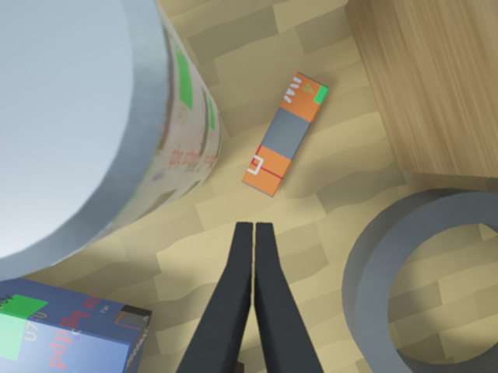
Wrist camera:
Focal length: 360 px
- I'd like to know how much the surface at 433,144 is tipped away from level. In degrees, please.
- 90 degrees
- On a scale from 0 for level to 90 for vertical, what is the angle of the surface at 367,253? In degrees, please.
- 89 degrees
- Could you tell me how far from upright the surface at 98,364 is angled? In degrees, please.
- 90 degrees
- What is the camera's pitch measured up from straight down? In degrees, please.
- 4 degrees
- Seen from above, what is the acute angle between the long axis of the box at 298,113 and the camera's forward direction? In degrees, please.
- 28 degrees
